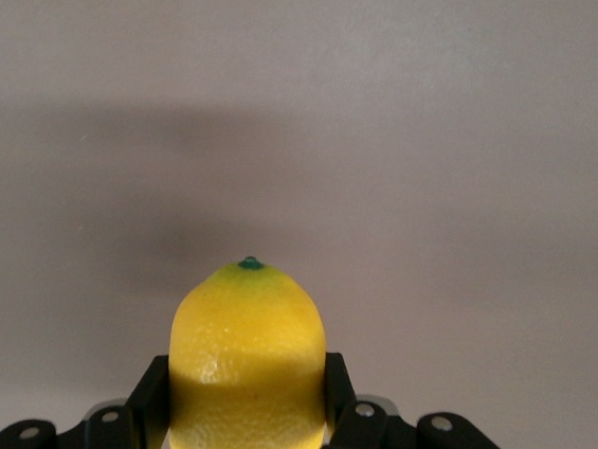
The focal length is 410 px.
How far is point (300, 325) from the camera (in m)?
0.138
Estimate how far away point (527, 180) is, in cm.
33.0
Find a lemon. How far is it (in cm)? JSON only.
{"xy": [247, 348], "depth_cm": 12.8}
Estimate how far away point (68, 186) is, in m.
0.345
